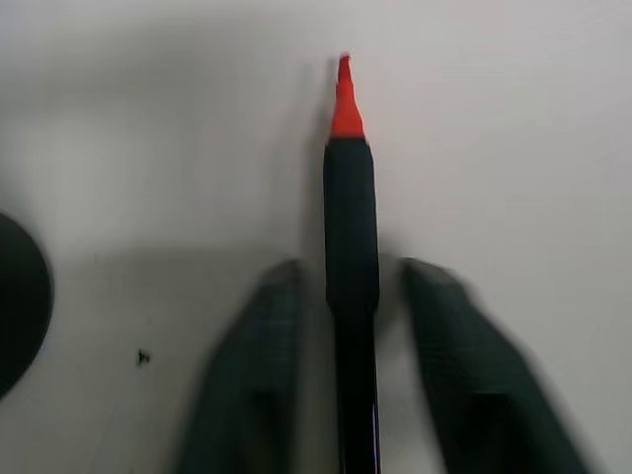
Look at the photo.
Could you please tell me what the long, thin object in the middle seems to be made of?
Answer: It seems to be made mostly of plastic.
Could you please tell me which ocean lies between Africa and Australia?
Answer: The Indian Ocean lies between Africa and Australia.
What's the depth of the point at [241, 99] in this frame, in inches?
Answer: 4.7 in.
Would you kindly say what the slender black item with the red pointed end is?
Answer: It looks like a pen-like tool, perhaps a marker or a probe, though its exact kind is unclear.
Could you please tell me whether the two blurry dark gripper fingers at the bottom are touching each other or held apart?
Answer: The two fingers are held apart, with a gap between them.
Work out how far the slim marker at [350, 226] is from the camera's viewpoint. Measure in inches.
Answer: 3.7 in.
